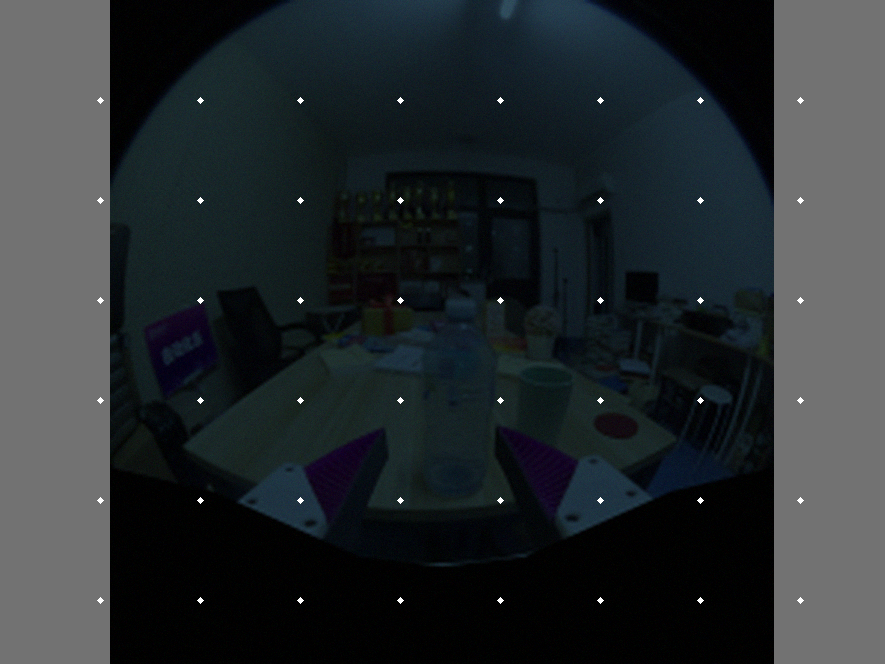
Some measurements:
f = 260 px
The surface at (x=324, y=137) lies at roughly 2.12 metres from the camera.
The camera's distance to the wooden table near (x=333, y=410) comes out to 0.43 metres.
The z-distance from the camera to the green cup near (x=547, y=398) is 0.31 metres.
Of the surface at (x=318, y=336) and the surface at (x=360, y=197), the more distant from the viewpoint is the surface at (x=360, y=197).
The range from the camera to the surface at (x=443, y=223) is 3.13 metres.
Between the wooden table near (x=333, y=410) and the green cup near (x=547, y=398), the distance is 0.36 metres.
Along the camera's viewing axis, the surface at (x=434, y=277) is 3.30 metres out.
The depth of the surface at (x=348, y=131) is 2.18 metres.
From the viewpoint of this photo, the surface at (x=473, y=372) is 0.22 metres away.
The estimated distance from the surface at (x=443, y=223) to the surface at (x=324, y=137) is 1.92 metres.
